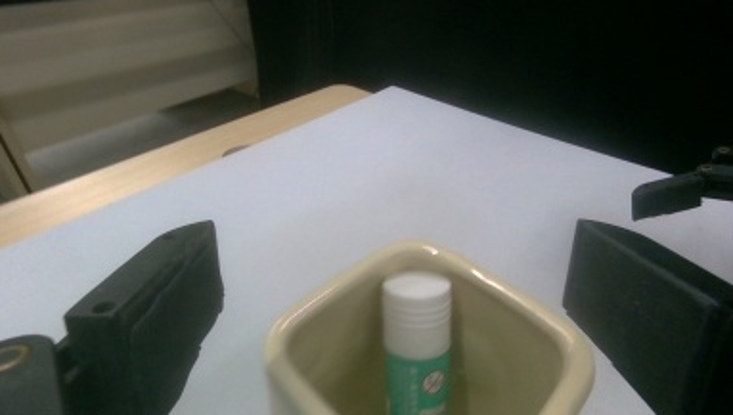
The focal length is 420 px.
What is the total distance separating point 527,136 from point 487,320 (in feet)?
1.234

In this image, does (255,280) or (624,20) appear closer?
(255,280)

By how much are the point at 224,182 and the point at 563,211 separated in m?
0.305

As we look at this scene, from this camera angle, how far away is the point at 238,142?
19.10 inches

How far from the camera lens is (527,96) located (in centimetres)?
78.5

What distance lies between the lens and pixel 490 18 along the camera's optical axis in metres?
0.803

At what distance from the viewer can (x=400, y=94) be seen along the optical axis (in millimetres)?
565

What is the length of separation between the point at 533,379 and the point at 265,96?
157.3 cm

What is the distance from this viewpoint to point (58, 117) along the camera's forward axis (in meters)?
1.216

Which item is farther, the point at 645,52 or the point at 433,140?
the point at 645,52

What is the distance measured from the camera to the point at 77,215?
0.364m

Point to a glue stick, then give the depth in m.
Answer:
(418, 358), 0.155 m

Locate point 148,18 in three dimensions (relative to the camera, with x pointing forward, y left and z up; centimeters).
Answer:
(130.9, 70.0, 60.7)

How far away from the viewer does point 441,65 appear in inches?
37.36

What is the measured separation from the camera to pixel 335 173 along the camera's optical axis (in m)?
0.401

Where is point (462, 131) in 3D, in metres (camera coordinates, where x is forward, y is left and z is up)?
(0.487, -0.110, 0.088)

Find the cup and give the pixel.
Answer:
(481, 366)

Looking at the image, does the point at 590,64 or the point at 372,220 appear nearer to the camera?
the point at 372,220

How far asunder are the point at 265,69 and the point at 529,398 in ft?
5.041
